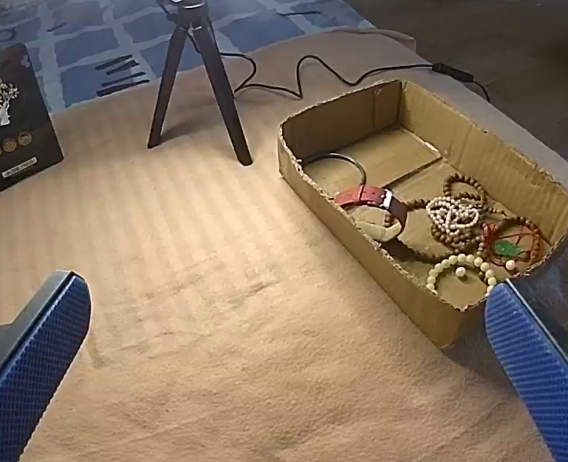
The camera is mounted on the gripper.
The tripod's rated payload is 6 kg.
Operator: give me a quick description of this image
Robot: Two blue gripper fingers are over a beige cloth with an open container of beaded bracelets and a red-strapped watch, and black tripod legs stand behind.
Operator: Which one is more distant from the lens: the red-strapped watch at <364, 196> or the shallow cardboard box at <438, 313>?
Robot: The red-strapped watch.
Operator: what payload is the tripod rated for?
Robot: It's rated for 6 kg.
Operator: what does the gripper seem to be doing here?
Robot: Sorting or picking up jewelry
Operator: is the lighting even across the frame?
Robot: No, there's a bright patch near the middle and the top right corner is dark.
